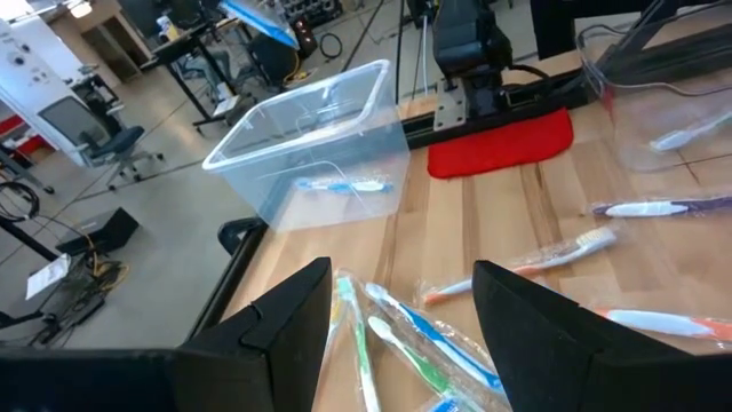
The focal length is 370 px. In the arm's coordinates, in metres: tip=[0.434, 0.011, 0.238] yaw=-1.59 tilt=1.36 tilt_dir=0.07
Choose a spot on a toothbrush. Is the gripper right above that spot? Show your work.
Toothbrush: at (347, 292)
Going straight down, the gripper lands: below the picture
Error right in the picture ≈ -0.117 m
Error up in the picture ≈ 0.219 m
Picture right, in the arm's axes = (cos(yaw), sin(yaw)) = (cos(-1.59), sin(-1.59)) = (-0.019, -1.000)
Picture up, in the arm's axes = (-sin(yaw), cos(yaw)) = (1.000, -0.019)
Move = error right × picture right + error up × picture up = -0.117 × (-0.019, -1.000) + 0.219 × (1.000, -0.019) = (0.221, 0.113) m
Target = tip + move = (0.434, 0.011) + (0.221, 0.113) = (0.655, 0.124) m
Length of the move = √(0.221² + 0.113²) = 0.248 m
Lined up (within 0.02 m)? 0.248 ≥ 0.02, so no
